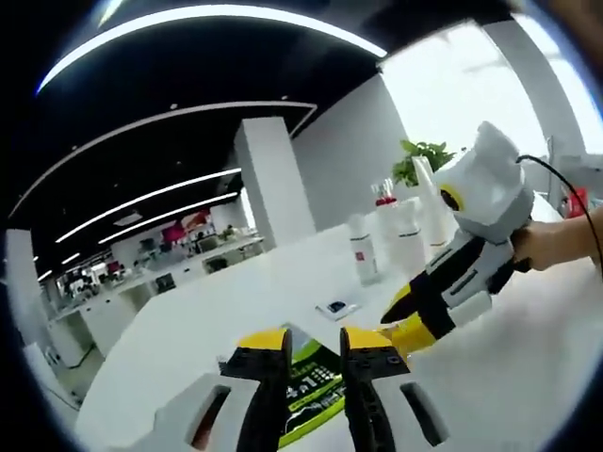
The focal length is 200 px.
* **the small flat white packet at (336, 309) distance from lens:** 277 mm.
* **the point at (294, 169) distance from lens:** 2862 mm.
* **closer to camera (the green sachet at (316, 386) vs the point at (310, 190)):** The green sachet at (316, 386).
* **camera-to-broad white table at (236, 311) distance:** 365 mm.
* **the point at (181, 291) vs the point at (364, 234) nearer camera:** The point at (364, 234).
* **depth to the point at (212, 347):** 241 mm.
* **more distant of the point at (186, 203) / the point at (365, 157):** The point at (186, 203).
